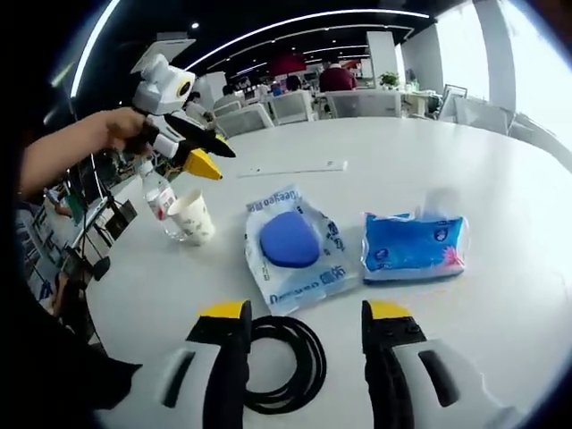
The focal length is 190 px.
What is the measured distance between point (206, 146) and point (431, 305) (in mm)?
357

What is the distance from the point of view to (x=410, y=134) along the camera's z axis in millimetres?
573

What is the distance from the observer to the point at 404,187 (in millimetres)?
336

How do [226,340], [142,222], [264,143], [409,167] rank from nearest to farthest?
1. [226,340]
2. [409,167]
3. [142,222]
4. [264,143]

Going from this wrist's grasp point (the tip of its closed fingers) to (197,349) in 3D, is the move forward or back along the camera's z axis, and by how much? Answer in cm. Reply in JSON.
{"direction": "back", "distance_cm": 7.2}

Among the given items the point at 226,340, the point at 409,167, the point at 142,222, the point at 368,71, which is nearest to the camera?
the point at 226,340

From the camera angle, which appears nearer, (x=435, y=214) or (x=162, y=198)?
(x=435, y=214)

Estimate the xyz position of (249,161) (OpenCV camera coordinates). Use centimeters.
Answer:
(-18.2, -19.9, 62.1)

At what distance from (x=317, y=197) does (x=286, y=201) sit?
0.064 m

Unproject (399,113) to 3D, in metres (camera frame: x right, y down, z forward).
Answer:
(0.568, -0.613, 0.880)

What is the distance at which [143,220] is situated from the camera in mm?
492

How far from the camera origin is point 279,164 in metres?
0.531

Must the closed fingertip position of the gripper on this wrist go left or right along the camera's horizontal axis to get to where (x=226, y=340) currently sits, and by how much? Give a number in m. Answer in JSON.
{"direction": "left", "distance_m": 0.044}

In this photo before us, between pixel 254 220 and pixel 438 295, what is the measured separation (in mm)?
301

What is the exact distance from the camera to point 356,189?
361 millimetres

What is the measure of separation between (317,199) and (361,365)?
287 millimetres

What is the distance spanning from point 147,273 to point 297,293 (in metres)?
0.337

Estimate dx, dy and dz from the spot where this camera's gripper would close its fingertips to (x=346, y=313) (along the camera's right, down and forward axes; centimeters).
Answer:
(3.7, 4.9, 5.8)

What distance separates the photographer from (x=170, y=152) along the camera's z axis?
160 millimetres

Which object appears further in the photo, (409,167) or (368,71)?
(368,71)

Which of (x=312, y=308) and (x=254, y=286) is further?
(x=254, y=286)

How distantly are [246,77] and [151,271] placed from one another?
4230 millimetres

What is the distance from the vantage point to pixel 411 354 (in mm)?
51

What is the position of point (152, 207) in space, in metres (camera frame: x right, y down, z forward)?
(-0.288, -0.021, 0.280)

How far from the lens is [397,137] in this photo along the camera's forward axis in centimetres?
56.2

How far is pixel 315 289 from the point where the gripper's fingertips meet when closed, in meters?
0.075

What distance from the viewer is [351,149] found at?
0.523m
